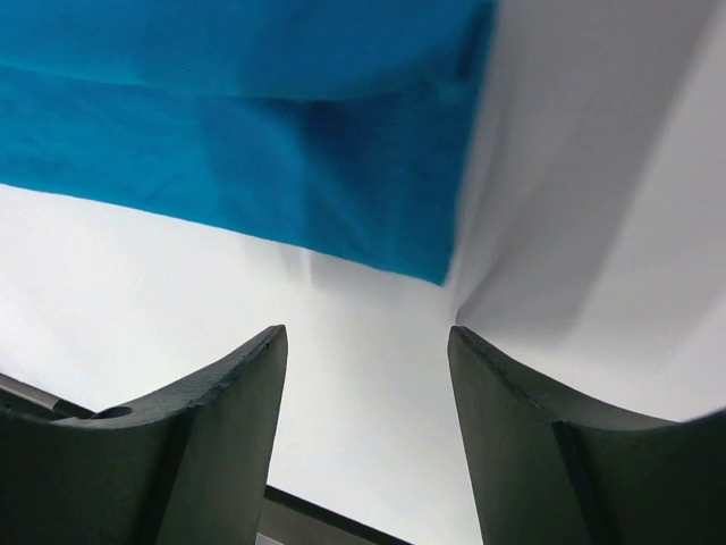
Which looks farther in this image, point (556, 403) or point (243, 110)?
point (243, 110)

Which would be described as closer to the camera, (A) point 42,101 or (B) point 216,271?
(A) point 42,101

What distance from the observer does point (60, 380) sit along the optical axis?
1.252ft

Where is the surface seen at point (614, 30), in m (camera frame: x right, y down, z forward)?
(0.056, -0.058, 0.095)

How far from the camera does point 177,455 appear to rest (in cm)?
6.8

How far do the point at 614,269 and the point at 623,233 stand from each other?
0.013m

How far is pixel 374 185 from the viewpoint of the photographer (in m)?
0.130

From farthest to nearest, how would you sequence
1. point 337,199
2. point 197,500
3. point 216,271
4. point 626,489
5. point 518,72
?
1. point 216,271
2. point 337,199
3. point 518,72
4. point 197,500
5. point 626,489

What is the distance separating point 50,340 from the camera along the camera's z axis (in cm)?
32.8

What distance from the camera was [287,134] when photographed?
12.9cm

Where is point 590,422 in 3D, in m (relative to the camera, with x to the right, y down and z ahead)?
(0.037, 0.022, 0.070)

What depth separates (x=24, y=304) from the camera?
30.1cm

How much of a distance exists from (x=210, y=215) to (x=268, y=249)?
0.089ft

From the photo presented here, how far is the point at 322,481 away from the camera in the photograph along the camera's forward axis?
32.6 centimetres

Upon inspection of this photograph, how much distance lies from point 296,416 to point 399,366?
0.099m

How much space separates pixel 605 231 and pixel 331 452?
224mm

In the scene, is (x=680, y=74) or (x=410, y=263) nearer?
(x=680, y=74)

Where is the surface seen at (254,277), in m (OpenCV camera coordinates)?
(-0.048, -0.004, 0.196)

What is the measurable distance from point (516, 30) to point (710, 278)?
0.295ft

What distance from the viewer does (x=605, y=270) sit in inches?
5.28

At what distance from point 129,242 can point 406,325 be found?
0.455 feet

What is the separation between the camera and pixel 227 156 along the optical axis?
0.474 ft

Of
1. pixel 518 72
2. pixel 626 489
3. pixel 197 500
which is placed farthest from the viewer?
pixel 518 72
